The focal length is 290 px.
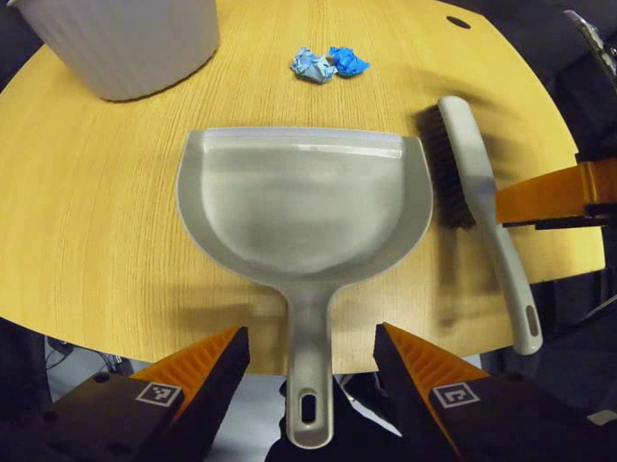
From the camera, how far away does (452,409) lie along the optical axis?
60 millimetres

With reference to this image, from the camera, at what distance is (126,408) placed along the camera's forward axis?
0.178ft

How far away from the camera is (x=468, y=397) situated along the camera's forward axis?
0.210 feet

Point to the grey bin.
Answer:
[122,16]

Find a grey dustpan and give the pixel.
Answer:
(305, 199)

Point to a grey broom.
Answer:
(479, 182)

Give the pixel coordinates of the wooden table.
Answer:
(51, 199)

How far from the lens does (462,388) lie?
0.07 m

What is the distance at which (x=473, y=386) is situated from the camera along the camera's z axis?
0.225 feet

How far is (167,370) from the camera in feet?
0.29

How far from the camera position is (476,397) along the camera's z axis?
0.206 feet

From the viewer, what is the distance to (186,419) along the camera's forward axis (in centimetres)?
6.3
